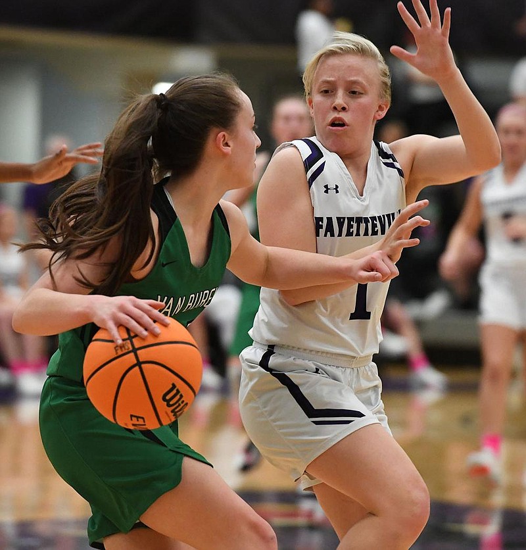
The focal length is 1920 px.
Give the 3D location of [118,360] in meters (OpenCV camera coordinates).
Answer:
(-0.36, 0.21, 4.73)

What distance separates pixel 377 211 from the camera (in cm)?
626

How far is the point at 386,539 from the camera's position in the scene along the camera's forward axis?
5449 millimetres

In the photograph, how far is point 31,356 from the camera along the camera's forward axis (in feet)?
62.0

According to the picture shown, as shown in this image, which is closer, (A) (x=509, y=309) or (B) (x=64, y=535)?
(B) (x=64, y=535)

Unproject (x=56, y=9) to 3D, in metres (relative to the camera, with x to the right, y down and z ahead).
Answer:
(-2.34, -3.01, 21.83)

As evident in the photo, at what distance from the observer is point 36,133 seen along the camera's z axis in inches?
1037

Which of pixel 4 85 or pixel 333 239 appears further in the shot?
pixel 4 85

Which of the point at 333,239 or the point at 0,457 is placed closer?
the point at 333,239

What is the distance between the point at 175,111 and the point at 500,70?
19867mm

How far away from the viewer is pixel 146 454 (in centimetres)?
527

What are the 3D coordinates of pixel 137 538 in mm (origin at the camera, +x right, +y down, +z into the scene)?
(-370, 773, 5645)

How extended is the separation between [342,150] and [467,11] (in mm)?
15669

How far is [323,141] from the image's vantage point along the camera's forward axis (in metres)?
6.37

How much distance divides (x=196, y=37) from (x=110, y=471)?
17.5m

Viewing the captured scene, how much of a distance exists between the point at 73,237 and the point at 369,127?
60.6 inches

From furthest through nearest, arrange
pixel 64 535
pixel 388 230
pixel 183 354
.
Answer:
pixel 64 535, pixel 388 230, pixel 183 354

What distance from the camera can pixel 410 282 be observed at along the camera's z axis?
2330cm

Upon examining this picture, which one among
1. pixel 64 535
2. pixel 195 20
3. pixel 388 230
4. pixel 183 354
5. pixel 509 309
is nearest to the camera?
pixel 183 354

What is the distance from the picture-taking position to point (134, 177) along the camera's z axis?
519 centimetres

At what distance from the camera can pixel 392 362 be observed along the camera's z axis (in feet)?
73.5

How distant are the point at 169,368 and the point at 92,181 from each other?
0.99 meters

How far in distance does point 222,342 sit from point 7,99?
7227mm
